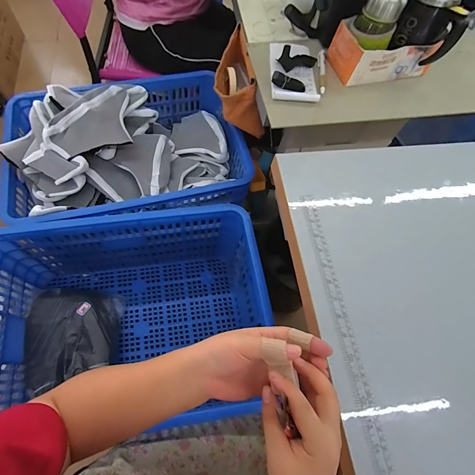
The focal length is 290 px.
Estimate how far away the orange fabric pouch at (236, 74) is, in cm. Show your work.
Opposite edges: (236, 25), (261, 137)
Real size across the line of sight ≈ 28.0 cm
Size in pixels = √((261 − 236)² + (137 − 25)²) = 115 px
Distance = focal length × real size / size in pixels = 290 × 28.0 / 115 = 70.6 cm
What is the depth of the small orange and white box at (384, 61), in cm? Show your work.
Opposite edges: (327, 50), (427, 70)
Real size across the line of sight ≈ 20.6 cm
Size in pixels = √((427 − 327)² + (70 − 50)²) = 102 px
Distance = focal length × real size / size in pixels = 290 × 20.6 / 102 = 58.6 cm
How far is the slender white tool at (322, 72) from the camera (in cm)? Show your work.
Opposite edges: (321, 50), (322, 94)
Real size across the line of sight ≈ 9.1 cm
Size in pixels = √((322 − 321)² + (94 − 50)²) = 44 px
Distance = focal length × real size / size in pixels = 290 × 9.1 / 44 = 60.0 cm
